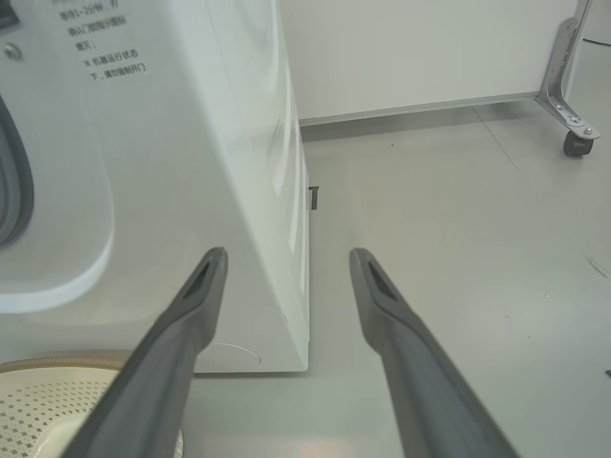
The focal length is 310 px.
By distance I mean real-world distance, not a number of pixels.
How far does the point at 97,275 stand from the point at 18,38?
17.7 cm

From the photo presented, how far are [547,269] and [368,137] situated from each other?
48.3cm

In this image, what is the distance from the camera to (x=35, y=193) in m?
0.20

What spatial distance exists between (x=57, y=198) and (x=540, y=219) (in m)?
0.70

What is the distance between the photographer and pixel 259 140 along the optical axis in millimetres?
243

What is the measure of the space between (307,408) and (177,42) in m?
0.42

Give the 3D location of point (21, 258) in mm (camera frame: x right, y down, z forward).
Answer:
(-258, 27, 256)

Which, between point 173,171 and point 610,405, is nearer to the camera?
point 173,171

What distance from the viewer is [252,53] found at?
0.813 feet

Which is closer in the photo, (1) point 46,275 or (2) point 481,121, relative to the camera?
(1) point 46,275

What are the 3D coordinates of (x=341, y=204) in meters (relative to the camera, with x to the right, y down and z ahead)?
(0.074, -0.050, 0.665)

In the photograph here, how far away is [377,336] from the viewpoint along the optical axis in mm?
80

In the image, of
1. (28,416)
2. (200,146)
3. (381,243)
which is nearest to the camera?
(200,146)

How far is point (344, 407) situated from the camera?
1.305 ft

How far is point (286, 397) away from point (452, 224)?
41.3 cm

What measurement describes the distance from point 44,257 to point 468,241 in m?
0.60

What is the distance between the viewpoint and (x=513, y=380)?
40.8 centimetres

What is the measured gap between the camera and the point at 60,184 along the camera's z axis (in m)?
0.20

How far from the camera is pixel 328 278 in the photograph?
539 millimetres

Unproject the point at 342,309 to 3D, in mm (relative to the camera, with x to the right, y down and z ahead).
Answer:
(56, 126, 496)

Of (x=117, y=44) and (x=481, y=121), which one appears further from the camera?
(x=481, y=121)

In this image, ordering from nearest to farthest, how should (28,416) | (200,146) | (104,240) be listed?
(200,146) < (104,240) < (28,416)

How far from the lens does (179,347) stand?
0.07 metres
